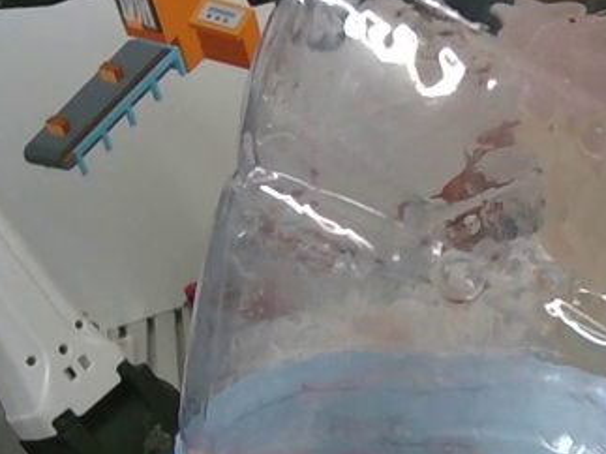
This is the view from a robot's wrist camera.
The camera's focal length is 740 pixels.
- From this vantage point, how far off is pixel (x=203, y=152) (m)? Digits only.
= 0.761
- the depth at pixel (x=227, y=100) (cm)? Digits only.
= 74.2
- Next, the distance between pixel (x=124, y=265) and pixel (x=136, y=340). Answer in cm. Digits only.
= 7.9
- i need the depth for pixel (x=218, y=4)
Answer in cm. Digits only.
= 70.0
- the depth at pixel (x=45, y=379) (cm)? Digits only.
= 44.3
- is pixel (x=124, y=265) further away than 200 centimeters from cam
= no
